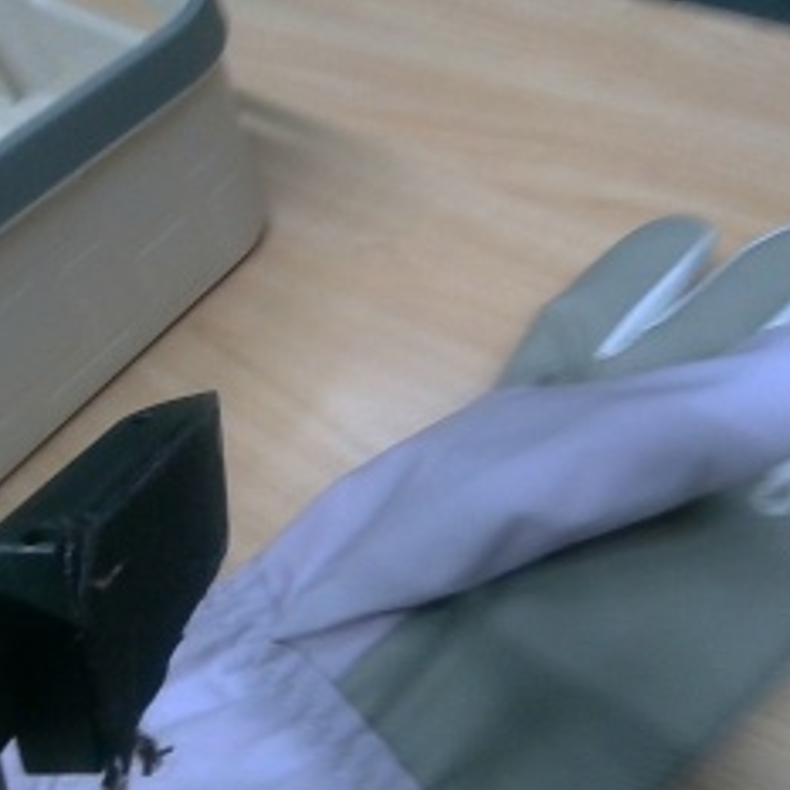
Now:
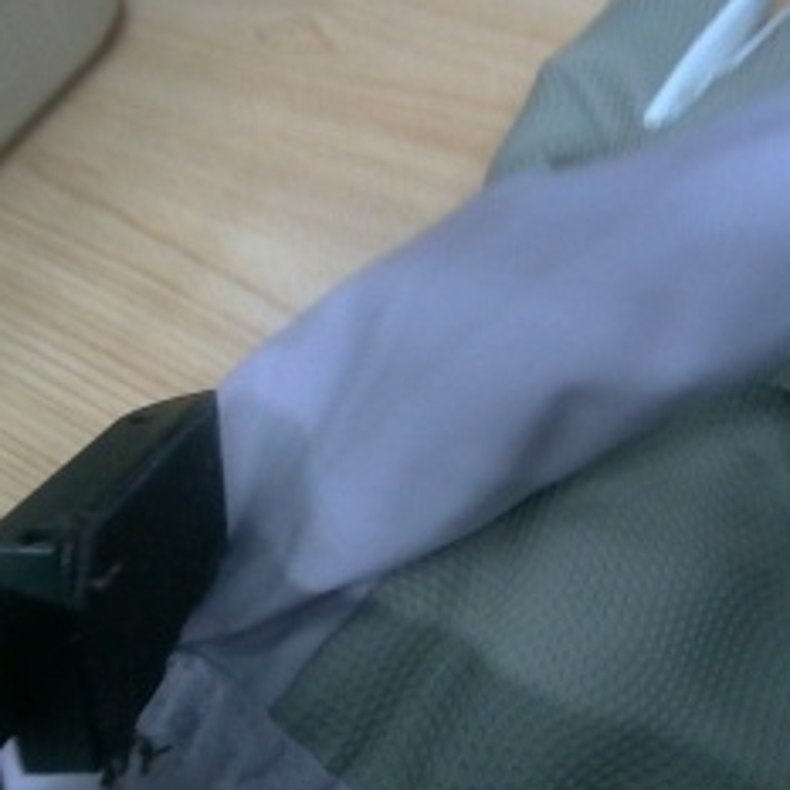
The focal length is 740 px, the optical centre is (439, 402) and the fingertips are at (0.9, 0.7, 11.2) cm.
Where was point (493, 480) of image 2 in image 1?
[474, 562]
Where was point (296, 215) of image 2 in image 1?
[372, 382]
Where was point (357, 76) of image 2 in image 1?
[421, 287]
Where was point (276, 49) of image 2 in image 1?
[368, 262]
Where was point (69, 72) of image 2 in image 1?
[230, 266]
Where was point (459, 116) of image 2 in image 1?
[487, 324]
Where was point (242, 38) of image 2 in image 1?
[345, 252]
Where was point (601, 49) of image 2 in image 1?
[579, 300]
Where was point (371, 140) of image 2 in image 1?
[426, 335]
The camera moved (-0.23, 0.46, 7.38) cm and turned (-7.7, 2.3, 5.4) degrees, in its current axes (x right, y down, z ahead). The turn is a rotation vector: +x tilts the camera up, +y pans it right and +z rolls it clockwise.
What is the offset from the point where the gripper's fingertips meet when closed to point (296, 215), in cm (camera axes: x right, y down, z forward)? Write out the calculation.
In image 1: (372, 382)
Lens distortion: small
Without the rotation = (372, 382) rotated by (7.7, -2.3, -5.4) degrees = (335, 289)
Disparity in y = 289 - 215 = 74 px
Pixels from centre = 289 - 402 = -113 px
Depth = (focal length * move down - pixels from centre * move ahead) / disparity = (740 * 0.46 - (-113) * 7.38) / 74 = (340.4 - (-833.94)) / 74 = 1174.34 / 74 = 15.9 cm
Right of the camera = (x - centre x) * depth / focal length = (296 - 439) * 15.9 / 740 = -3.1 cm
Down from the camera = (y - centre y) * depth / focal length = (215 - 402) * 15.9 / 740 = -4.0 cm
From the fingertips = (right, down, depth) - fingertips = (-3.1, -4.0, 15.9) - (0.9, 0.7, 11.2) = (-4.0, -4.7, 4.7) cm
Between the fingers? no
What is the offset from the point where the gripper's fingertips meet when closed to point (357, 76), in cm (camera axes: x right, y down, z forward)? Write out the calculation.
In image 1: (421, 287)
Lens distortion: small
Without the rotation = (421, 287) rotated by (7.7, -2.3, -5.4) degrees = (374, 186)
Disparity in y = 186 - 76 = 110 px
Pixels from centre = 186 - 402 = -216 px
Depth = (focal length * move down - pixels from centre * move ahead) / disparity = (740 * 0.46 - (-216) * 7.38) / 110 = (340.4 - (-1594.08)) / 110 = 1934.48 / 110 = 17.6 cm
Right of the camera = (x - centre x) * depth / focal length = (357 - 439) * 17.6 / 740 = -2.0 cm
Down from the camera = (y - centre y) * depth / focal length = (76 - 402) * 17.6 / 740 = -7.8 cm
From the fingertips = (right, down, depth) - fingertips = (-2.0, -7.8, 17.6) - (0.9, 0.7, 11.2) = (-2.9, -8.5, 6.4) cm
Between the fingers? no
